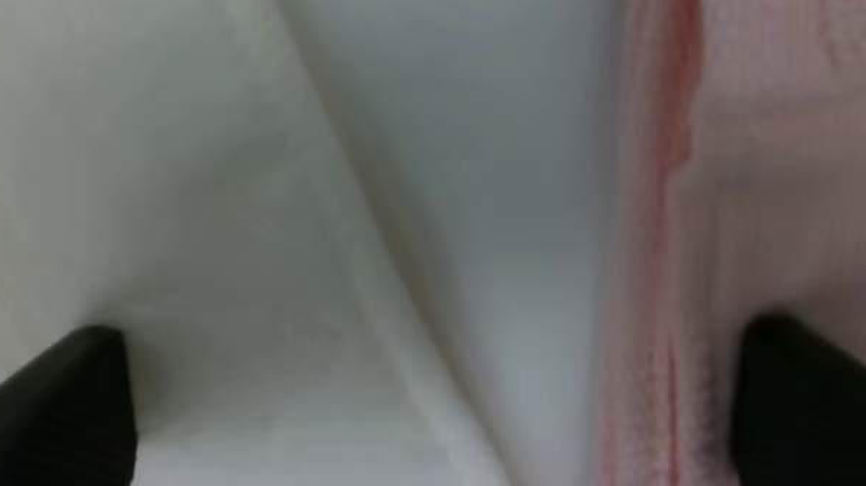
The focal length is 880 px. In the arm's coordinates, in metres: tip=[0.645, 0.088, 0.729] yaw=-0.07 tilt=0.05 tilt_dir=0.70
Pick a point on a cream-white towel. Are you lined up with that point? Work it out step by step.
Cream-white towel: pixel (155, 153)
Going straight down, the gripper lands at: (432, 358)
Gap right in the image ~ -0.036 m
Gap up in the image ~ 0.031 m
Image right, in the arm's axes = (cos(yaw), sin(yaw)) = (cos(-0.07), sin(-0.07)) = (0.998, -0.070)
Image up, in the arm's axes = (-sin(yaw), cos(yaw)) = (0.070, 0.998)
Move = gap right * image right + gap up * image up = -0.036 * (0.998, -0.070) + 0.031 * (0.070, 0.998) = (-0.034, 0.033) m
Goal = tip + move = (0.645, 0.088) + (-0.034, 0.033) = (0.611, 0.121) m
Distance to move = sqrt((-0.034)**2 + 0.033**2) = 0.047 m
Lined up (within 0.02 m)? 0.047 >= 0.02, so no
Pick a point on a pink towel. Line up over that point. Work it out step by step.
Pink towel: pixel (750, 153)
Going straight down, the gripper lands at: (432, 358)
Gap right in the image ~ 0.037 m
Gap up in the image ~ 0.034 m
Image right, in the arm's axes = (cos(yaw), sin(yaw)) = (cos(-0.07), sin(-0.07)) = (0.998, -0.070)
Image up, in the arm's axes = (-sin(yaw), cos(yaw)) = (0.070, 0.998)
Move = gap right * image right + gap up * image up = 0.037 * (0.998, -0.070) + 0.034 * (0.070, 0.998) = (0.039, 0.031) m
Goal = tip + move = (0.645, 0.088) + (0.039, 0.031) = (0.684, 0.119) m
Distance to move = sqrt(0.039**2 + 0.031**2) = 0.050 m
Lined up to begin with (within 0.02 m)? 0.050 >= 0.02, so no
